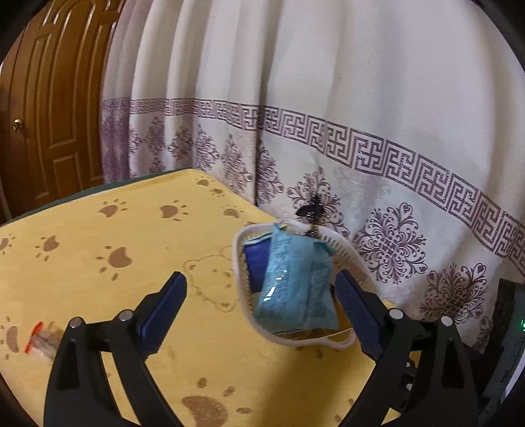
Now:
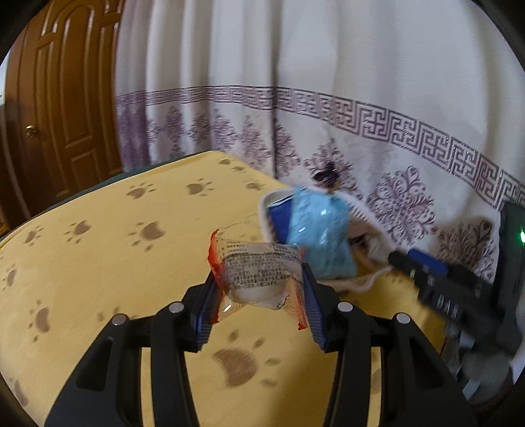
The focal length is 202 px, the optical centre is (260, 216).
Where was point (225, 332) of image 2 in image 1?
[193, 378]
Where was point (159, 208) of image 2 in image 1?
[130, 231]
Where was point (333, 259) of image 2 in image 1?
[313, 312]
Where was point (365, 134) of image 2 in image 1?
[358, 167]
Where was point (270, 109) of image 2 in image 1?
[254, 130]
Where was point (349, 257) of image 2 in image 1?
[331, 309]
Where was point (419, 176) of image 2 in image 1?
[412, 213]
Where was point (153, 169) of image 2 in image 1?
[128, 185]
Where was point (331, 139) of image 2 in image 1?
[319, 168]
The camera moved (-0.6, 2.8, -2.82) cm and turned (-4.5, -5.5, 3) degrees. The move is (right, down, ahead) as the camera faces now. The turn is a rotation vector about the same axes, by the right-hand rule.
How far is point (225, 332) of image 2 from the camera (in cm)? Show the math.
In image 1: (193, 378)
Lens distortion: too large to triangulate
Depth by eye ≈ 19.3 cm
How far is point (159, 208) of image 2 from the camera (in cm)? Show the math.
In image 1: (130, 231)
Lens distortion: too large to triangulate
Depth by eye ≈ 34.6 cm
